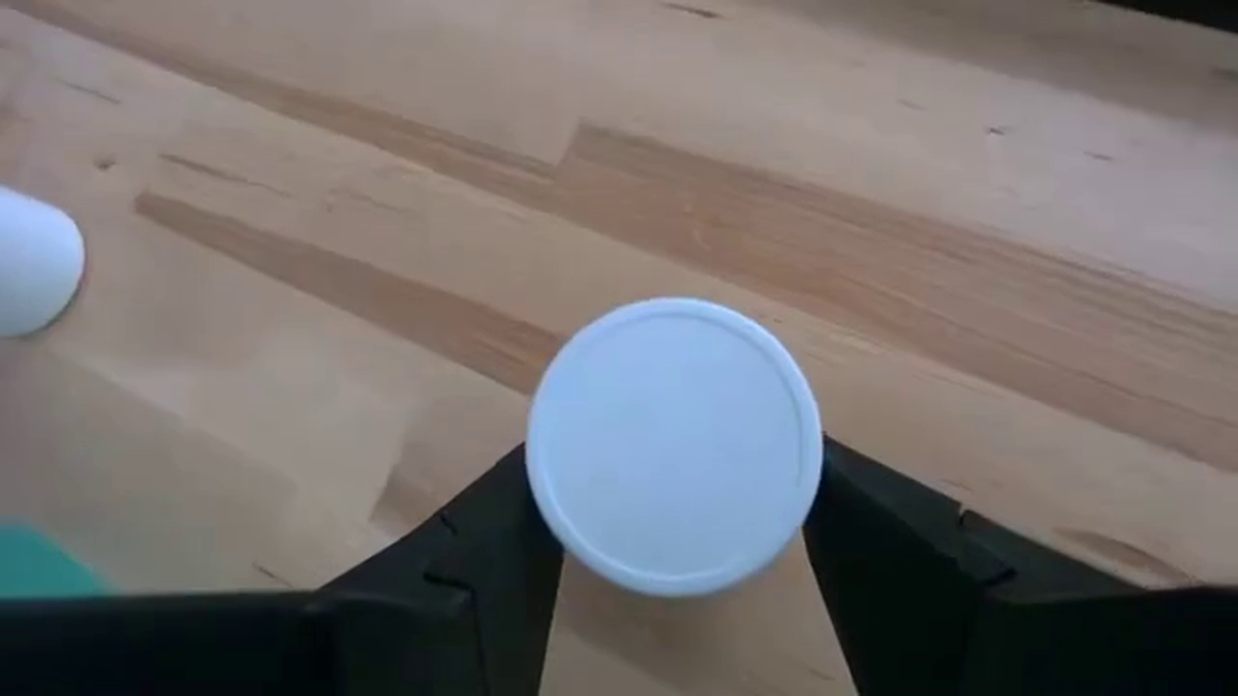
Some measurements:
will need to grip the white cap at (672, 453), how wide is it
about 1.4 inches
